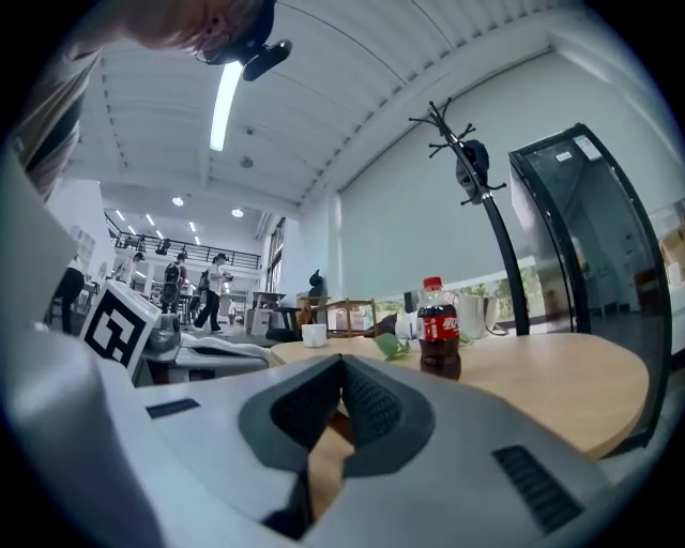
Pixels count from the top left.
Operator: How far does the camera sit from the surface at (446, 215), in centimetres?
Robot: It's 111.6 cm away.
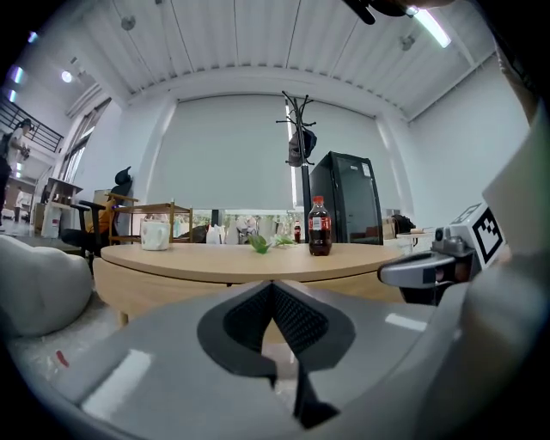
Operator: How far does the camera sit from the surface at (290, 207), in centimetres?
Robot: It's 135.4 cm away.
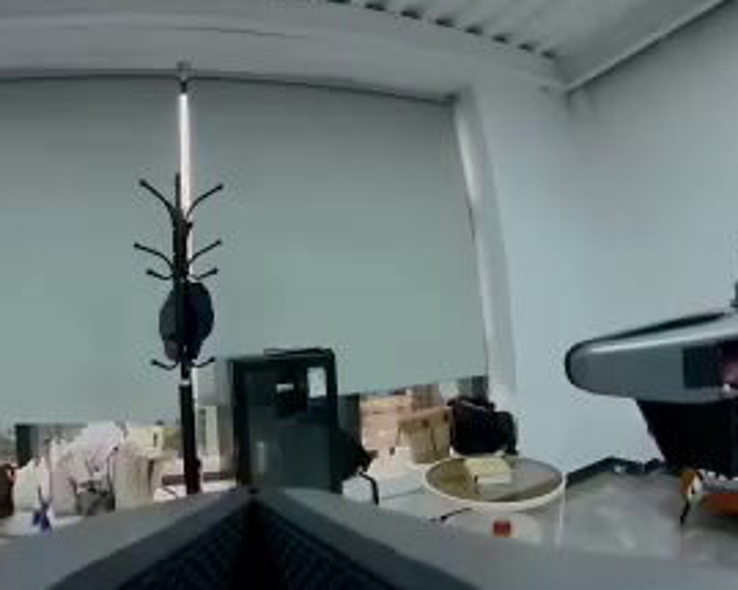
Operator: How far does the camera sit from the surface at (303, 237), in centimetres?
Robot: It's 214.3 cm away.
